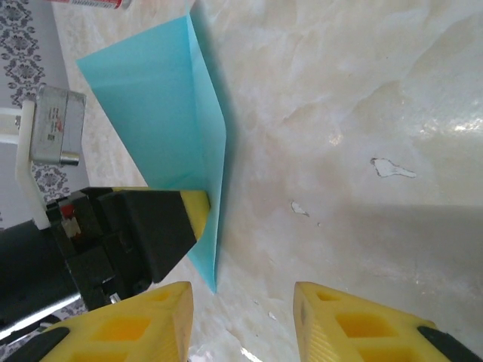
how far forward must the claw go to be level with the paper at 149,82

14 cm

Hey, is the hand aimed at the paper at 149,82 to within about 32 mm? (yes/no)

no

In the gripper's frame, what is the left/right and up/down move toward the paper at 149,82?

left: 6 cm / up: 5 cm

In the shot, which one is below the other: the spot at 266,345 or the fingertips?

the spot at 266,345

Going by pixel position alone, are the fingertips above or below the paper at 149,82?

below

